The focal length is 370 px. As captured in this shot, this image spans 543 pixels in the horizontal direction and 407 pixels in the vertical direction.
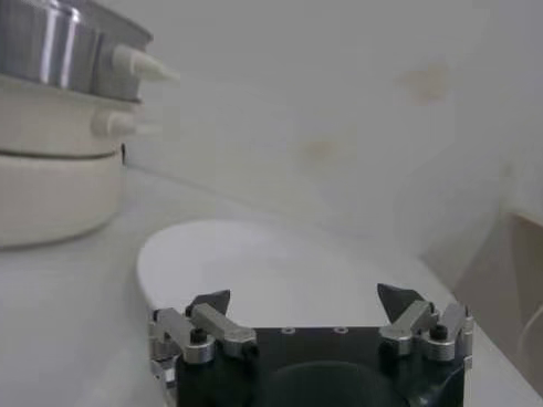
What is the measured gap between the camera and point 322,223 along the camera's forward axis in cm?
74.0

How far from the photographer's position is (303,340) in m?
0.154

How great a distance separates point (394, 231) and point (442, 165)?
0.533 ft

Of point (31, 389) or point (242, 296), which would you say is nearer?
point (31, 389)

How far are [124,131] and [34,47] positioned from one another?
0.095 m

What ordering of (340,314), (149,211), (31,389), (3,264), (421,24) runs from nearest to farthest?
(31,389) < (3,264) < (340,314) < (149,211) < (421,24)

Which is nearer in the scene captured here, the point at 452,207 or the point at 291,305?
the point at 291,305

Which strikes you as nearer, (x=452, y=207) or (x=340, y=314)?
(x=340, y=314)

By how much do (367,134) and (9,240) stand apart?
583mm

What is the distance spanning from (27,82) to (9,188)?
0.292ft

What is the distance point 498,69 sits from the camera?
66.8cm

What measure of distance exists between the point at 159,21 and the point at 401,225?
1.973 feet

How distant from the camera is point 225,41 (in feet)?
2.227

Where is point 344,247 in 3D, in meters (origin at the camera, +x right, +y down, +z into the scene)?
(0.132, 0.079, 0.653)

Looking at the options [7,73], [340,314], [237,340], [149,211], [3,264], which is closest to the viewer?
[237,340]

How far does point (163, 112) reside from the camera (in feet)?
2.334

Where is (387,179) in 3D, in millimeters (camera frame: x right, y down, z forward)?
(232, -47, 719)

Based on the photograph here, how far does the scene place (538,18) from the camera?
648 mm

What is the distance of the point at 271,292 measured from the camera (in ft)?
1.273

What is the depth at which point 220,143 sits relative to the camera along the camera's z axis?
2.357 ft

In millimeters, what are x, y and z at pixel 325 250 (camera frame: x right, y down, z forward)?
(81, 70, 544)

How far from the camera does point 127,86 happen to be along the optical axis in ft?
1.258
